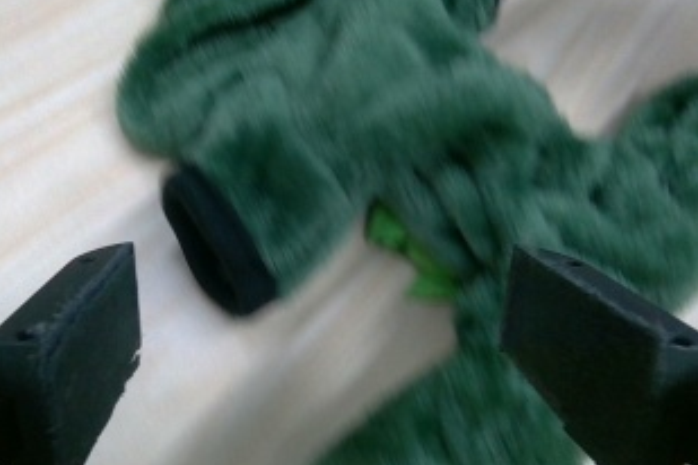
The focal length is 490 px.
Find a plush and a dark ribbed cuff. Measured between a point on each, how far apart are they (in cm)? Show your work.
Plush: pixel (328, 104), depth ≈ 16.0 cm
Dark ribbed cuff: pixel (236, 281), depth ≈ 14.1 cm
Gap across the image ≈ 6.3 cm
Depth gap = 16.0 − 14.1 = 1.9 cm
Total distance = √(gap across the image² + depth gap²) = √(6.3² + 1.9²) = 6.6 cm
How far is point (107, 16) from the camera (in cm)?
21.9
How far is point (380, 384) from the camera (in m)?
0.155
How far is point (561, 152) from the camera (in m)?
0.163
